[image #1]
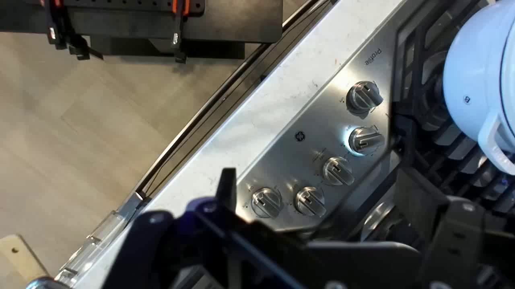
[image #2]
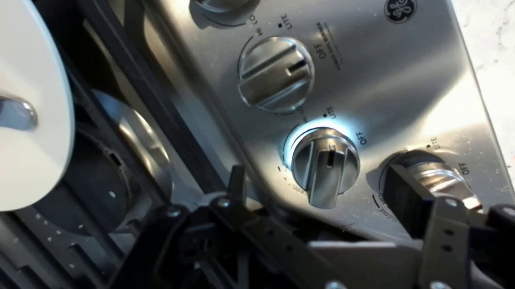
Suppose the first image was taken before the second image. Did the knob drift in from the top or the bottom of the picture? the bottom
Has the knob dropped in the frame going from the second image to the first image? yes
